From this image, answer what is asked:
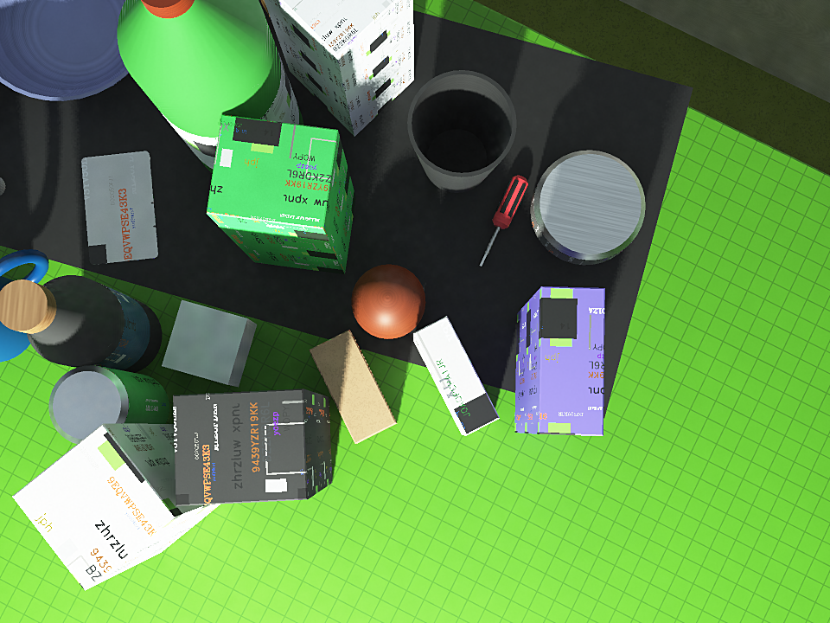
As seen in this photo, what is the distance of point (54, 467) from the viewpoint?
677mm

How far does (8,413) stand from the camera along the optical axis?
2.896ft

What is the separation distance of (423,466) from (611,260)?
8.61 inches

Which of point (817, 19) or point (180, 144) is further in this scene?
point (817, 19)

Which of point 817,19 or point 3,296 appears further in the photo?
point 817,19

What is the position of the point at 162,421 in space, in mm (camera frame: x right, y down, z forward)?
(-191, 83, 862)

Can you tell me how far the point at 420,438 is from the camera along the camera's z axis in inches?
34.66

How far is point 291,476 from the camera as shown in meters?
0.677

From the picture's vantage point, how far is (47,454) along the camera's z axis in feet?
2.886

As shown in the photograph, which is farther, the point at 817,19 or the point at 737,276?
the point at 817,19

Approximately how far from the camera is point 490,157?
878 millimetres

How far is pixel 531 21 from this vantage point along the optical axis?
1.566m

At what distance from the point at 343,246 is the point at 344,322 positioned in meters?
0.072

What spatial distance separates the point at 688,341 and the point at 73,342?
461 millimetres

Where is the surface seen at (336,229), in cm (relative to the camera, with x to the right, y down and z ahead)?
(-5.3, -5.5, 77.3)

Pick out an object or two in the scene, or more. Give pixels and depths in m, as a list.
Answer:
- card (119,208): 0.898 m

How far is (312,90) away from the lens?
89.1 centimetres

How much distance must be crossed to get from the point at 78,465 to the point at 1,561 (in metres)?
0.248
